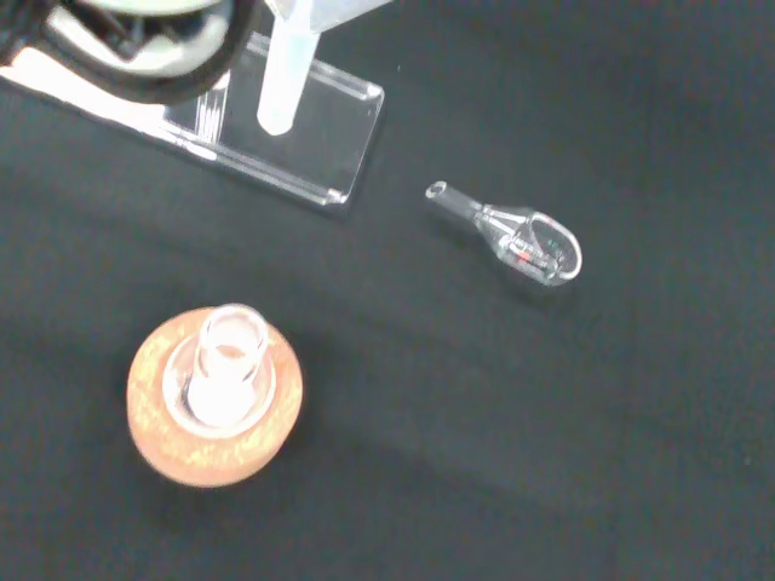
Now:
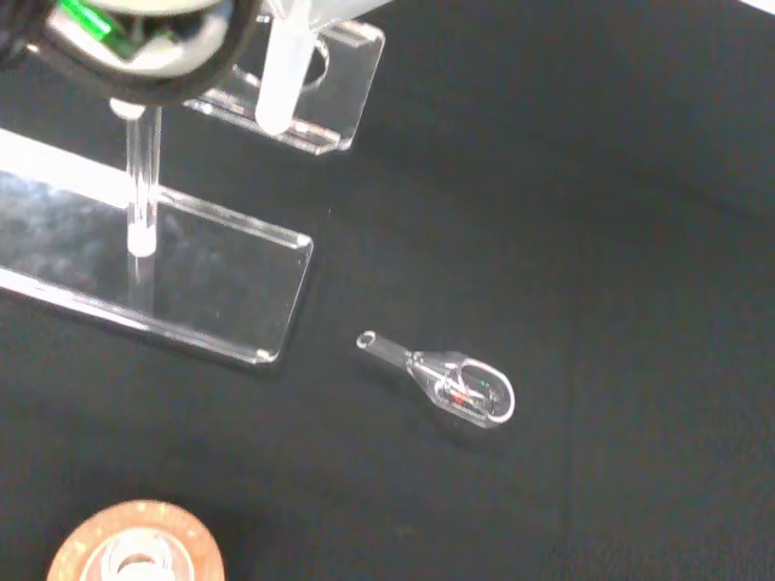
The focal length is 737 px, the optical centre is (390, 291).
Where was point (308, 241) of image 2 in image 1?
[378, 92]
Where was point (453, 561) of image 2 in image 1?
[516, 403]
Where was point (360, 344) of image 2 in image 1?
[429, 193]
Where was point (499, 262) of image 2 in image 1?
[567, 131]
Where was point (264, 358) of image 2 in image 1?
[335, 199]
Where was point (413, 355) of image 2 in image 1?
[483, 208]
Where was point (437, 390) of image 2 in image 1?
[503, 245]
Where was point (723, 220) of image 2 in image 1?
out of view
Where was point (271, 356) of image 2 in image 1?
[342, 197]
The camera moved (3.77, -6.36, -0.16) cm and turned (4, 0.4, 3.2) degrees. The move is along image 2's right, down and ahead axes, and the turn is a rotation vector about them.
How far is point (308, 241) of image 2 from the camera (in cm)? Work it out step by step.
Match in image 1: (378, 92)
Lens distortion: small
Corrected for the turn = (378, 92) rotated by (-4, -0.4, -3.2) degrees = (364, 147)
Disparity in y = 147 - 241 = -94 px
Pixels from centre = 147 - 291 = -144 px
Depth = (focal length · move down - pixels from centre · move ahead) / disparity = (737 · (-6.36) - (-144) · (-0.16)) / (-94) = (-4687.32 - 23.04) / (-94) = -4710.36 / (-94) = 50.1 cm
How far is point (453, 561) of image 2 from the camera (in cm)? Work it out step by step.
Match in image 1: (516, 403)
Lens distortion: small
Corrected for the turn = (516, 403) rotated by (-4, -0.4, -3.2) degrees = (520, 449)
Disparity in y = 449 - 561 = -112 px
Pixels from centre = 449 - 291 = 158 px
Depth = (focal length · move down - pixels from centre · move ahead) / disparity = (737 · (-6.36) - 158 · (-0.16)) / (-112) = (-4687.32 - (-25.28)) / (-112) = -4662.04 / (-112) = 41.6 cm
